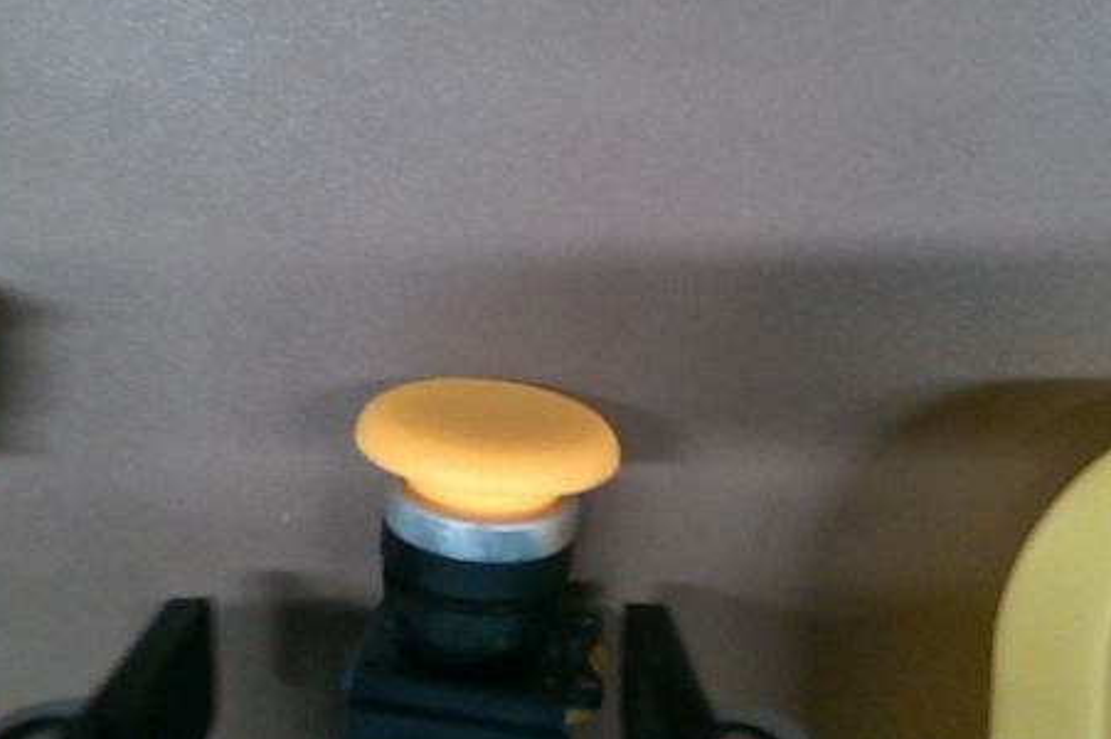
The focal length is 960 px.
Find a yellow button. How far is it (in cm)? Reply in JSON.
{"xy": [486, 449], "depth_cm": 13.2}
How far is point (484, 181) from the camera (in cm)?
15.8
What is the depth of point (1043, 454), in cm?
15.4
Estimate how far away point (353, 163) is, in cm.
16.0
